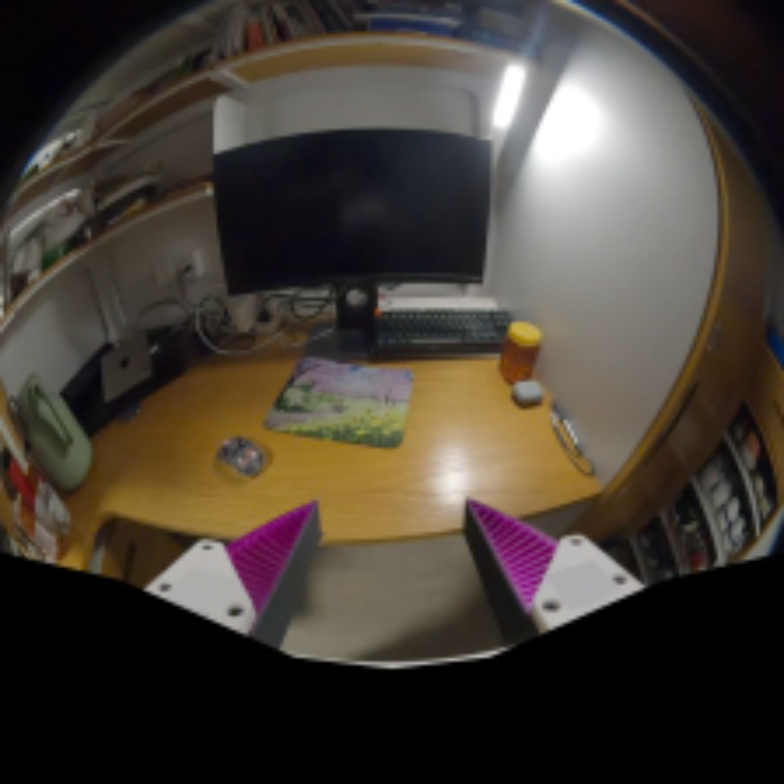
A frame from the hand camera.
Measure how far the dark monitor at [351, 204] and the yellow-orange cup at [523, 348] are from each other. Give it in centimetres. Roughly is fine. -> Around 45 cm
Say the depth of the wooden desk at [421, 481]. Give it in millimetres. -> Around 470 mm
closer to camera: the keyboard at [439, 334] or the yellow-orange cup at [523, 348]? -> The yellow-orange cup
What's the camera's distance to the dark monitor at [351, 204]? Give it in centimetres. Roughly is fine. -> Around 50 cm
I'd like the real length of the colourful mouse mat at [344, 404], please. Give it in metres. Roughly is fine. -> Around 0.27 m
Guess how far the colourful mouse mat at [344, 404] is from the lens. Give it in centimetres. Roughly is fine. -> Around 59 cm
